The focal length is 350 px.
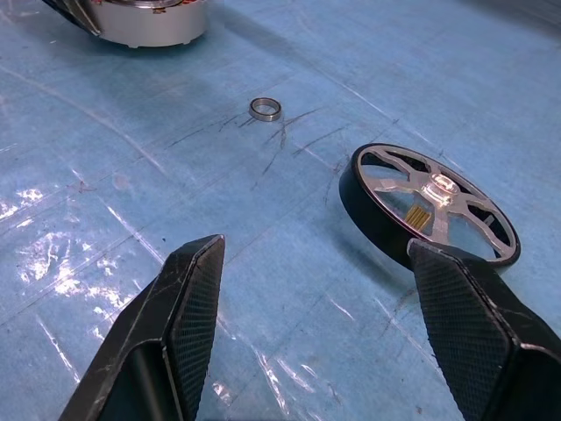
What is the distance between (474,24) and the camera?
14.25 inches

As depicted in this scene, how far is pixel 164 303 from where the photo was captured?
2.72 inches

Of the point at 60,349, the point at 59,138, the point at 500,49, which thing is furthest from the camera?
the point at 500,49

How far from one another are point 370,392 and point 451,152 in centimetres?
15.9

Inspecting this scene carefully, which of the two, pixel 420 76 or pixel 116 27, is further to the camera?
pixel 420 76

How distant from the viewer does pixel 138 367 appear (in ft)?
0.20

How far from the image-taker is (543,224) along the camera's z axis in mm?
190

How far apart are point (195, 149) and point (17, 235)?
0.297 ft

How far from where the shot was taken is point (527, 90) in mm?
286

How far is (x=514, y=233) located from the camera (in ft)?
0.53

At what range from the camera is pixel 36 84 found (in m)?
0.20

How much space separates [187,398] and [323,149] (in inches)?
6.31

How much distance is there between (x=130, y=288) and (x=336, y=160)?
126mm

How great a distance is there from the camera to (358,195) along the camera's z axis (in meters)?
0.15

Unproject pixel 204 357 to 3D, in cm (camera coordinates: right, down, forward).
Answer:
(-1.7, 3.5, 8.3)

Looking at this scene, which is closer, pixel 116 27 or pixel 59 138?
pixel 59 138

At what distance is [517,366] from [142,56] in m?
0.26

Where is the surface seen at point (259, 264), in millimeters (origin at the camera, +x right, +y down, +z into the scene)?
(-8, 23, 151)

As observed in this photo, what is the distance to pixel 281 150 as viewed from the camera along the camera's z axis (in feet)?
0.65

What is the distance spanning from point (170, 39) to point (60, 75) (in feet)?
0.24

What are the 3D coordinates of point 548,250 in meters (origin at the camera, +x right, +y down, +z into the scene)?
(0.141, 0.020, 0.178)

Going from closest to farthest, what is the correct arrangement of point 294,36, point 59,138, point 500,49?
point 59,138 → point 294,36 → point 500,49

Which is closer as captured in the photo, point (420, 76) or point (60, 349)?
point (60, 349)
